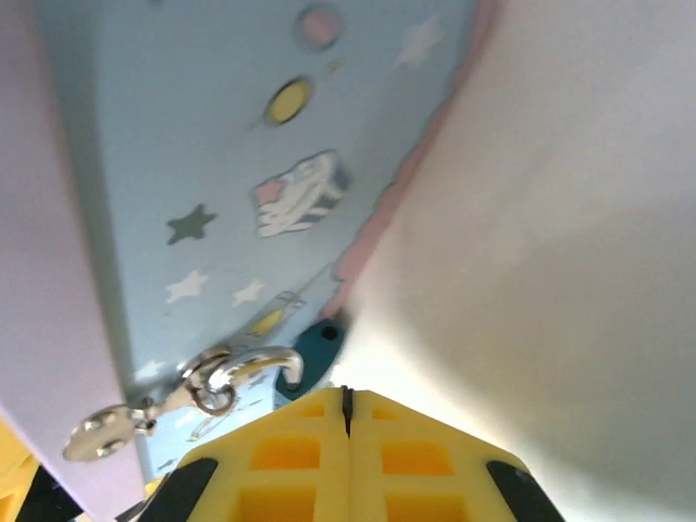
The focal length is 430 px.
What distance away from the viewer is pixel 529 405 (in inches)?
3.22

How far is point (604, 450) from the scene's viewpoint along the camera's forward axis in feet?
0.239

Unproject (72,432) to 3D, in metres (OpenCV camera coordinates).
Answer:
(-0.047, 0.030, 0.073)

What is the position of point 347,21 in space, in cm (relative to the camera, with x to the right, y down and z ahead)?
(0.0, -2.6, 4.6)

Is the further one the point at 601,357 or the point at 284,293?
the point at 284,293

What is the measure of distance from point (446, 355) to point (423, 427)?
0.024 m

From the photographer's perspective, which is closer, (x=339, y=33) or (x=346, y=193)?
(x=339, y=33)

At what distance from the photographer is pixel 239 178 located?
0.054 meters

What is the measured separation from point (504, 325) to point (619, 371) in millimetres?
20

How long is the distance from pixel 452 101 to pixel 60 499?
26.2 centimetres

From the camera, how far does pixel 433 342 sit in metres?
0.097

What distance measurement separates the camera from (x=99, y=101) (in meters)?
0.036

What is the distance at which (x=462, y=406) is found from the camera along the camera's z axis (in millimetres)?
96

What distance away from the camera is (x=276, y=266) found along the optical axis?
0.078m

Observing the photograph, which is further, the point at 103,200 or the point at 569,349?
the point at 569,349

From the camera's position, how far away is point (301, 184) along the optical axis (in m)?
0.064
